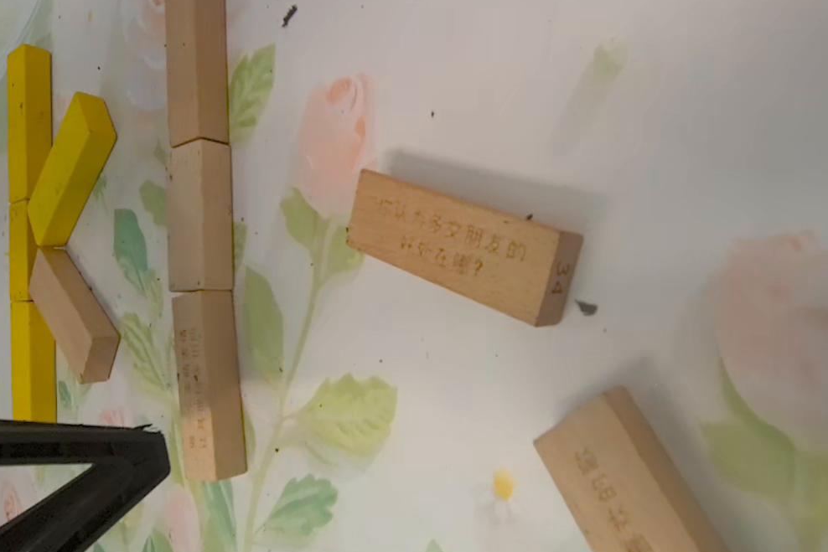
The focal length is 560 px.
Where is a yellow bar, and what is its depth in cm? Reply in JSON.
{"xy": [84, 146], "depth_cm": 30.6}
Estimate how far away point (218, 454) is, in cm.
23.9
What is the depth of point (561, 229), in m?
0.146
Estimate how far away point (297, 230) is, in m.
0.225
